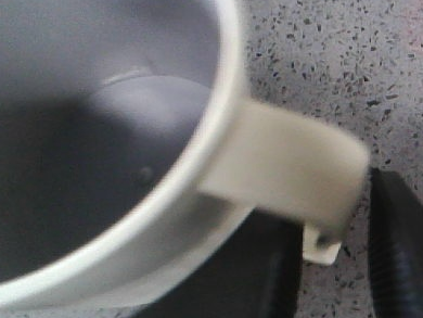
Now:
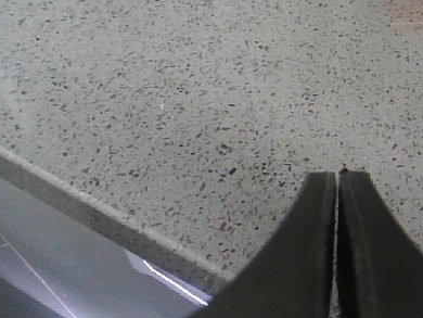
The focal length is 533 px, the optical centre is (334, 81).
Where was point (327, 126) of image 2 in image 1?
out of view
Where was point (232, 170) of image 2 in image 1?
out of view
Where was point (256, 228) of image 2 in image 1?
out of view
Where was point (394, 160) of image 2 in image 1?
out of view
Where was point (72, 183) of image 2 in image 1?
out of view
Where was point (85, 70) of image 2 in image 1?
out of view
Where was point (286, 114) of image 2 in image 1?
out of view
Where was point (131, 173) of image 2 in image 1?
out of view
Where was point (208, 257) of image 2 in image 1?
out of view
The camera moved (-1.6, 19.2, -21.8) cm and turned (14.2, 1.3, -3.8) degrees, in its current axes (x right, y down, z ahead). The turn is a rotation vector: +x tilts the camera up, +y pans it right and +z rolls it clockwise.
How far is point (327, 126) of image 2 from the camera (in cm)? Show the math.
Same point in image 1: out of view, so can't triangulate
Depth by eye ≈ 27.1 cm
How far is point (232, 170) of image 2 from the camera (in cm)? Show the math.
Same point in image 1: out of view, so can't triangulate
Depth by eye ≈ 25.0 cm
